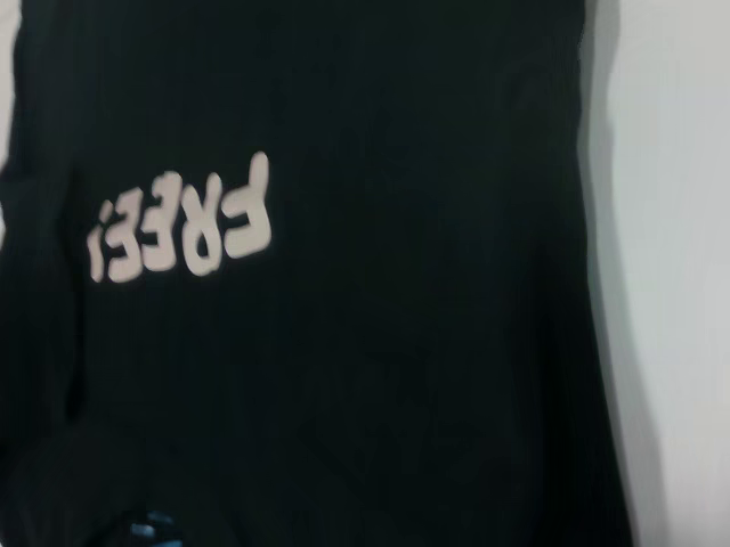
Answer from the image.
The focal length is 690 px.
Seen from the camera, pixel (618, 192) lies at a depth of 206mm.
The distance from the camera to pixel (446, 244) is 238mm.
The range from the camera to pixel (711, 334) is 184mm.
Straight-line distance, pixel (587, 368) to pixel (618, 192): 53mm.
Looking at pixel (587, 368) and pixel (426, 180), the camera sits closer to pixel (587, 368).
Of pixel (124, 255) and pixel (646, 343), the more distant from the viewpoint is pixel (124, 255).
